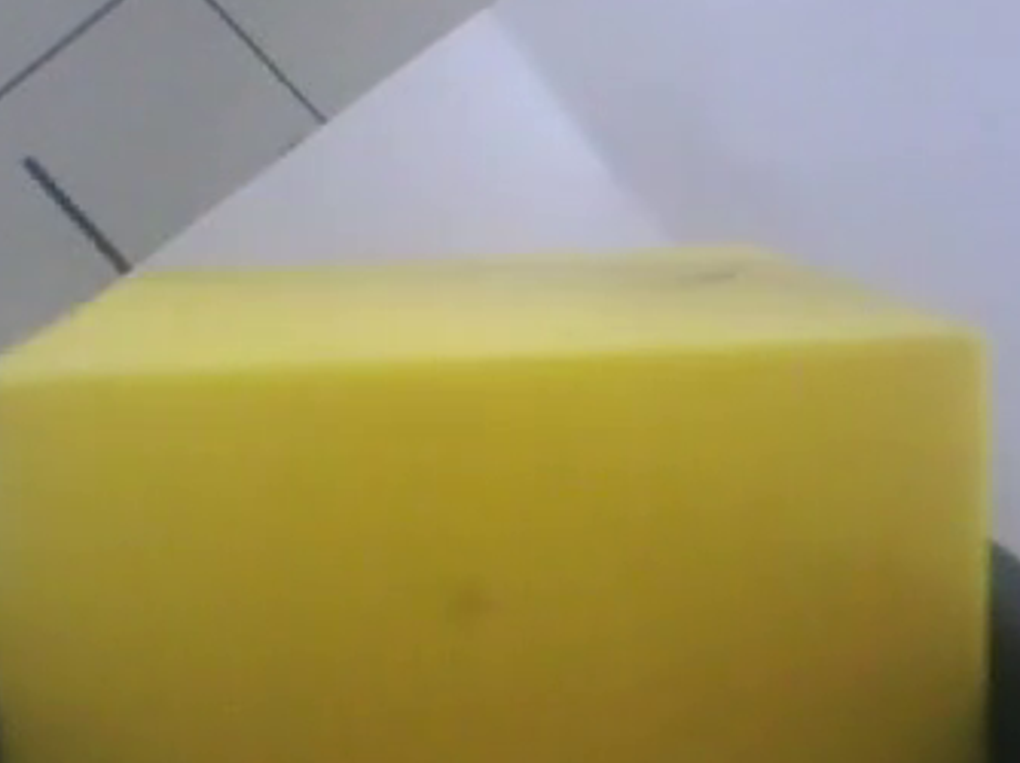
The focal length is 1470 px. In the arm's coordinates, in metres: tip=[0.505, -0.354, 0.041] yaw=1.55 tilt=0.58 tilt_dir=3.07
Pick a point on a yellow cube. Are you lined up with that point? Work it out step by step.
Yellow cube: pixel (490, 636)
Going straight down, the gripper lands at: (461, 677)
Offset right in the image ≈ 0.000 m
Offset up in the image ≈ 0.003 m
Image right, in the arm's axes = (cos(yaw), sin(yaw)) = (cos(1.55), sin(1.55)) = (0.021, 1.000)
Image up, in the arm's axes = (-sin(yaw), cos(yaw)) = (-1.000, 0.021)
Move = offset right × image right + offset up × image up = 0.000 × (0.021, 1.000) + 0.003 × (-1.000, 0.021) = (-0.003, 0.000) m
Goal = tip + move = (0.505, -0.354) + (-0.003, 0.000) = (0.502, -0.354) m
Distance to move = √((-0.003)² + 0.000²) = 0.003 m
Lined up (within 0.02 m)? 0.003 < 0.02, so yes
